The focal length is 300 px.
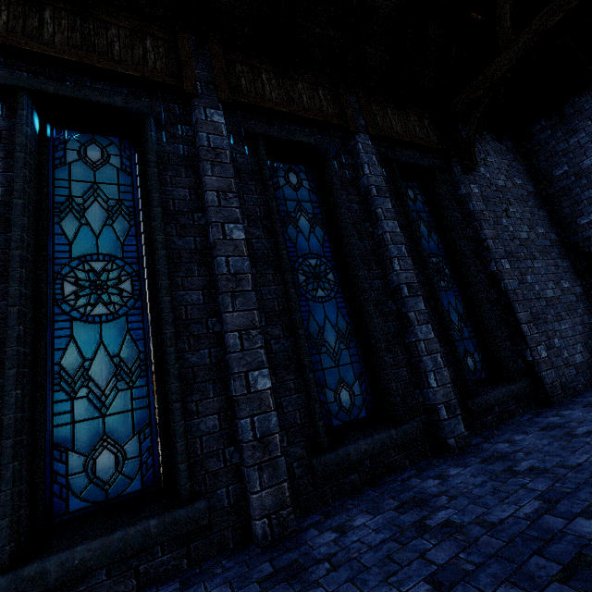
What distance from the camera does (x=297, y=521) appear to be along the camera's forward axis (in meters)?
3.33

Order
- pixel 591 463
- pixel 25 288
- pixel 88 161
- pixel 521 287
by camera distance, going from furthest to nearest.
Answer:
pixel 521 287, pixel 88 161, pixel 591 463, pixel 25 288

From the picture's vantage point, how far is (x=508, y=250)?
272 inches

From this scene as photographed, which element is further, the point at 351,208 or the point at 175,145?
the point at 351,208

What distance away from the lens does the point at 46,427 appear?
9.62 ft

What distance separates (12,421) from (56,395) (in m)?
0.46

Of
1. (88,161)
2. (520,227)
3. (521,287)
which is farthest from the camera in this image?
(520,227)

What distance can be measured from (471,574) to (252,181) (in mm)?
4947

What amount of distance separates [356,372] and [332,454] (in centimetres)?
135

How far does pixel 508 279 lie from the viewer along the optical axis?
6.38 m

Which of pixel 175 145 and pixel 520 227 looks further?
pixel 520 227

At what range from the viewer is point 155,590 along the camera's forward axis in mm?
2625

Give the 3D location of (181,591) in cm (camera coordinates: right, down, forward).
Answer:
(-98, 253, 254)

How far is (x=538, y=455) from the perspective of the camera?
3678mm

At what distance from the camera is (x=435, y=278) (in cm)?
616

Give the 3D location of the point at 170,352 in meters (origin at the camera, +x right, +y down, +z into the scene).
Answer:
(-1.39, 0.63, 3.29)

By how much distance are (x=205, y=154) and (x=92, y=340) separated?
111 inches

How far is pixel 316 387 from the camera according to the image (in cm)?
427

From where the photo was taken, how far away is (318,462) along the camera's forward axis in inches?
139

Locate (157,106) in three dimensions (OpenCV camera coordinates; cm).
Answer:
(-196, -268, 420)

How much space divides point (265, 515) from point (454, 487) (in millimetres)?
2121

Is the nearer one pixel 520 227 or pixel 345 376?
pixel 345 376

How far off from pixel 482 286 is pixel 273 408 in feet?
17.0
